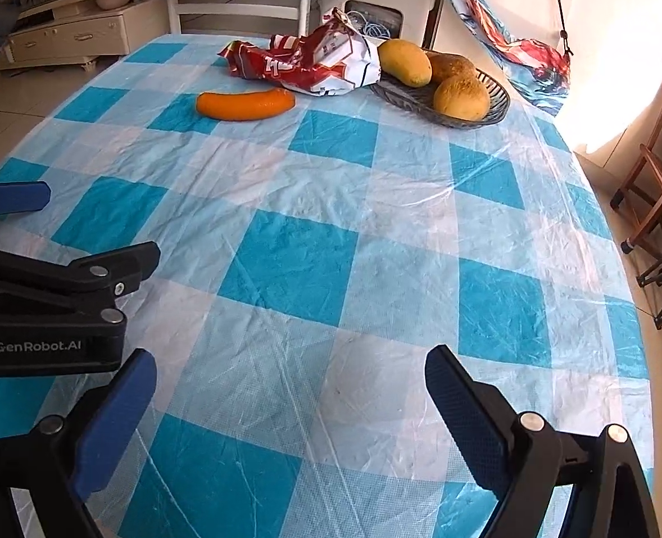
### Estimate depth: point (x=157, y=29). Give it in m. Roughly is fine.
1.09 m

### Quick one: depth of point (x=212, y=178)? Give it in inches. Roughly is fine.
7 in

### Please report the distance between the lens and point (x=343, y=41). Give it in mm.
214 mm

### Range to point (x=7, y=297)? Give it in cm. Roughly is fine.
6 cm

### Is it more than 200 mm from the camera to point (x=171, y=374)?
no

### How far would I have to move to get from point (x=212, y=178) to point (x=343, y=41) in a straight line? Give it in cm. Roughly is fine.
14 cm

